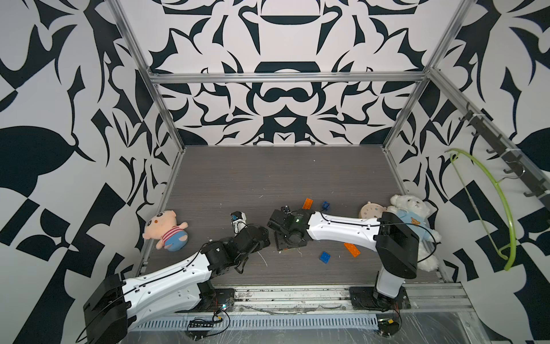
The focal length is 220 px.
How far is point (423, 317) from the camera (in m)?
0.723
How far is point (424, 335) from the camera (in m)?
0.693
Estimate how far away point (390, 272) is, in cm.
50.4
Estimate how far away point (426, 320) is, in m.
0.720
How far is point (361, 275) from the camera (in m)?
0.810
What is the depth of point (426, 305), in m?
0.743
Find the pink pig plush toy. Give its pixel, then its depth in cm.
(173, 236), 82.3 cm
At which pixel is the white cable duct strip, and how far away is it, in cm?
(357, 319), 72.2 cm
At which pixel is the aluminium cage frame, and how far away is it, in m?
(279, 299), 0.767 m
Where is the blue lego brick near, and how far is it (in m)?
(325, 257), 0.829 m
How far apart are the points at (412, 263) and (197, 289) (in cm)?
56.8
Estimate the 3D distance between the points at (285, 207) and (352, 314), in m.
0.418
